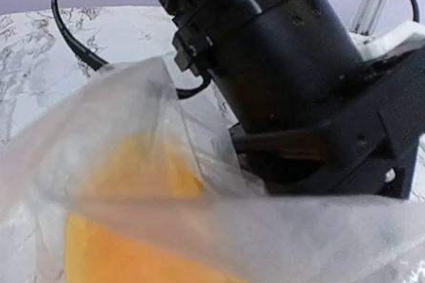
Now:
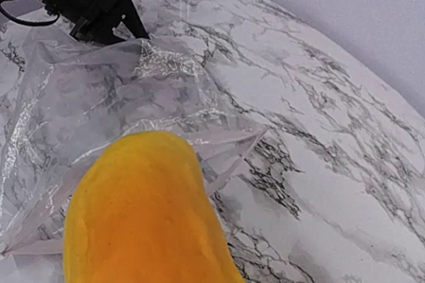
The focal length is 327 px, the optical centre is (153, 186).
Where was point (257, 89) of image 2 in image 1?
out of view
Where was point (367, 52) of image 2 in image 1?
out of view
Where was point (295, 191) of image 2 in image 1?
out of view
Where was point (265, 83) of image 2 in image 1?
out of view
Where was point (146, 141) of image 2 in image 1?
moved
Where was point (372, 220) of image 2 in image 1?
out of view
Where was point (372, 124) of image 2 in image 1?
out of view
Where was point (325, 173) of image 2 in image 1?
out of view
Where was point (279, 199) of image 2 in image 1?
out of view
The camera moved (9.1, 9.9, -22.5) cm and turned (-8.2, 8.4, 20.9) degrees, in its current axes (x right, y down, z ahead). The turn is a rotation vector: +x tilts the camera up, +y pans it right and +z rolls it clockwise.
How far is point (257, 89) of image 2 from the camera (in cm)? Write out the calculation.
In image 1: out of view, so can't triangulate
Depth ~ 38.8 cm
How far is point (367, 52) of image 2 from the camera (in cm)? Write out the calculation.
In image 1: out of view, so can't triangulate
Depth ~ 43.3 cm
